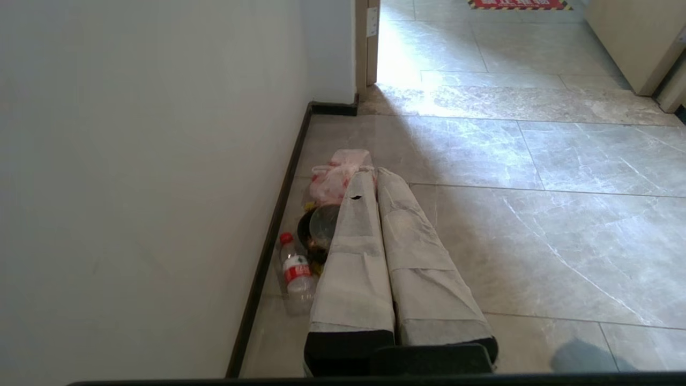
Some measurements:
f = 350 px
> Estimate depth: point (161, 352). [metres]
About 0.454 m.
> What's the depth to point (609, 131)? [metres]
I'd say 1.232 m.
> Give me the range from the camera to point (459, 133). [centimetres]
That's 124.6 cm.
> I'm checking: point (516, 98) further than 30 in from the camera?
Yes.
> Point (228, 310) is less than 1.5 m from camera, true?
Yes.
